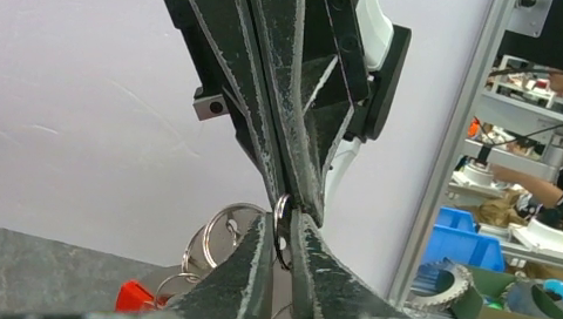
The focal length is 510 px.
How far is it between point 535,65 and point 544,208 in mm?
602

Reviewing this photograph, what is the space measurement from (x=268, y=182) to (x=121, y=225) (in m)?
0.78

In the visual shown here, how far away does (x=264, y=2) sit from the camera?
170 millimetres

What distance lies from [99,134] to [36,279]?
24.9 centimetres

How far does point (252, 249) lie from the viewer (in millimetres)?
113

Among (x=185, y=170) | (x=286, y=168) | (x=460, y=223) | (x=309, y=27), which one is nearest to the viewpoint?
(x=286, y=168)

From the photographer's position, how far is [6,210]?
34.41 inches

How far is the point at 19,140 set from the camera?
84.5 cm

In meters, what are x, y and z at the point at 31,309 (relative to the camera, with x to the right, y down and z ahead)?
(-0.326, 0.195, 0.659)

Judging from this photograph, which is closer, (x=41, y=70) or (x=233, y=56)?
(x=233, y=56)

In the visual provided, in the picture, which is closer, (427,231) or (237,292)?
(237,292)

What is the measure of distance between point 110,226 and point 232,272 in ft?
2.73

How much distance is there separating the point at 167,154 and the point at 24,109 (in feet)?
0.80

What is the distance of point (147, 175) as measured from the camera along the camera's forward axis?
0.86 m

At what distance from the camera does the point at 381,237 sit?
0.89m

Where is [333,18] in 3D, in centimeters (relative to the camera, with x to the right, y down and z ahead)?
(2.1, -5.7, 20.4)

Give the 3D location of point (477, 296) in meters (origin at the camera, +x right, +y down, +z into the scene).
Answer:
(0.341, 0.237, 0.869)

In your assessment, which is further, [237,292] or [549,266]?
[549,266]

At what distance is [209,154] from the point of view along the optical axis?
849 mm

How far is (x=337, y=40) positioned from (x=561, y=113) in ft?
2.74

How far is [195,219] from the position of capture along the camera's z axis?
87.7 centimetres

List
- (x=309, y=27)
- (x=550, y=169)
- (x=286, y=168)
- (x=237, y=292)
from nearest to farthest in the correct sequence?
(x=237, y=292) → (x=286, y=168) → (x=309, y=27) → (x=550, y=169)

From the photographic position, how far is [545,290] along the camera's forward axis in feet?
3.19
